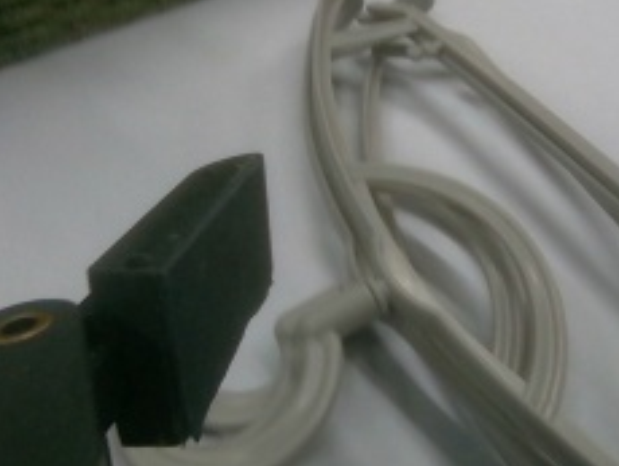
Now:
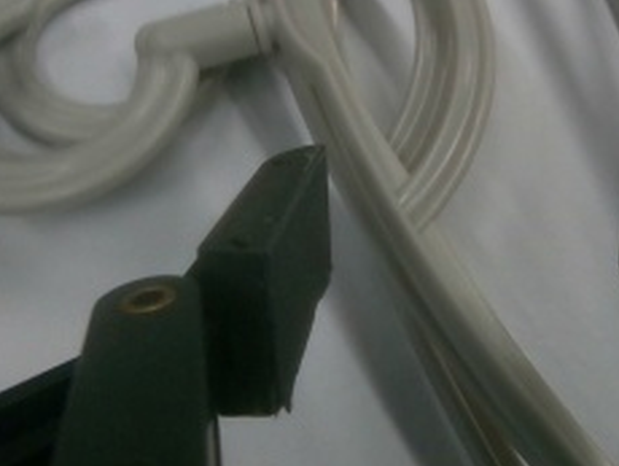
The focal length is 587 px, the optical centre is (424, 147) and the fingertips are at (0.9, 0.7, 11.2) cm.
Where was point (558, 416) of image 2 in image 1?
out of view
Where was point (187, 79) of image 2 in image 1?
[336, 350]
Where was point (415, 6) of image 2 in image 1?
[474, 252]
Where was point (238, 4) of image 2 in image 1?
[350, 282]
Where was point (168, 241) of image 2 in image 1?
out of view
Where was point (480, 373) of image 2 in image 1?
out of view
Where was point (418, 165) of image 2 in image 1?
[528, 374]
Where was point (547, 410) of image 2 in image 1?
out of view
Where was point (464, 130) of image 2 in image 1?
[554, 335]
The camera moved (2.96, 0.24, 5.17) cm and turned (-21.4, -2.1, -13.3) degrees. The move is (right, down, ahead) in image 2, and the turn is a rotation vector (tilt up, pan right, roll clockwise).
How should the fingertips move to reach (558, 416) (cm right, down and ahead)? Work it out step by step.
Same point in image 1: out of view, so can't triangulate
Depth by eye: about 11.6 cm
Right of the camera = (x - centre x) * depth / focal length = (558 - 424) * 11.6 / 587 = 2.6 cm
Down from the camera = (y - centre y) * depth / focal length = (416 - 147) * 11.6 / 587 = 5.3 cm
Offset = (right, down, depth) - fingertips = (2.6, 5.3, 11.6) - (0.9, 0.7, 11.2) = (1.7, 4.6, 0.4) cm
If I closed now, would that point be between the fingertips? no
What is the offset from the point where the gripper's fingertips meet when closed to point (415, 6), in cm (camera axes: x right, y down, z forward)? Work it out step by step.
Same point in image 1: (474, 252)
Lens distortion: small
Without the rotation = (474, 252) rotated by (21.4, 2.1, 13.3) degrees = (496, 44)
Shift in x = 496 - 415 = 81 px
Pixels from centre = 496 - 424 = 72 px
Depth = (focal length * move right - pixels from centre * move ahead) / shift = (587 * 2.96 - 72 * 5.17) / 81 = (1737.52 - 372.24) / 81 = 1365.28 / 81 = 16.9 cm
Right of the camera = (x - centre x) * depth / focal length = (415 - 424) * 16.9 / 587 = -0.3 cm
Down from the camera = (y - centre y) * depth / focal length = (6 - 147) * 16.9 / 587 = -4.1 cm
Offset = (right, down, depth) - fingertips = (-0.3, -4.1, 16.9) - (0.9, 0.7, 11.2) = (-1.2, -4.8, 5.7) cm
If I closed now, would that point be between the fingertips? no
